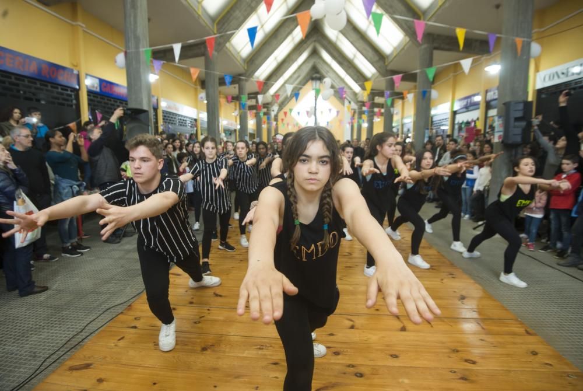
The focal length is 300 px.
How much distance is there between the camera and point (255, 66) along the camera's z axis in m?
15.6

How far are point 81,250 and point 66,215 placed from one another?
351cm

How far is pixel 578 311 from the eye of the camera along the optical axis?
2.79m

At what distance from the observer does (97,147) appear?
14.6 ft

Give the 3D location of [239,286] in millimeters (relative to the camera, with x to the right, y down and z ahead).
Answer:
(-573, 995, 3314)

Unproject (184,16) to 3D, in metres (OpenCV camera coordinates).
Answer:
(-3.19, -5.33, 9.02)

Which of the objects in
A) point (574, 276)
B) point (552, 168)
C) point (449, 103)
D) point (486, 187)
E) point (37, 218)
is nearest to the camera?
point (37, 218)

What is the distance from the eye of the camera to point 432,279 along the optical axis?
11.4 ft

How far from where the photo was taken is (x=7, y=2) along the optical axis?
237 inches

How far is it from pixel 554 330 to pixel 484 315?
492 millimetres

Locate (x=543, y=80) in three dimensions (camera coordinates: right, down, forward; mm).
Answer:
(7344, -3337, 8797)

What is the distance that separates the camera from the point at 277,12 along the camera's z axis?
1320 centimetres

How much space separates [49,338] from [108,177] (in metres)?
2.69

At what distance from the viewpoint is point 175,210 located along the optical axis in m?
2.19

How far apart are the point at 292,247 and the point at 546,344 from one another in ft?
7.36

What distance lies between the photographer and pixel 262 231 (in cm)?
122

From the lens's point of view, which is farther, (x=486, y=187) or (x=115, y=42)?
(x=115, y=42)

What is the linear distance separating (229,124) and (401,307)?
20559 millimetres

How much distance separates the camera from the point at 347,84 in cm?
2538

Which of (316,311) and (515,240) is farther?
(515,240)

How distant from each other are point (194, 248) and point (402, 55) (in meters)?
13.8

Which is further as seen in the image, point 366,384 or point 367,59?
point 367,59

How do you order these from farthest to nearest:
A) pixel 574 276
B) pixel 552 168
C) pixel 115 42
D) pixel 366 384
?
pixel 115 42, pixel 552 168, pixel 574 276, pixel 366 384
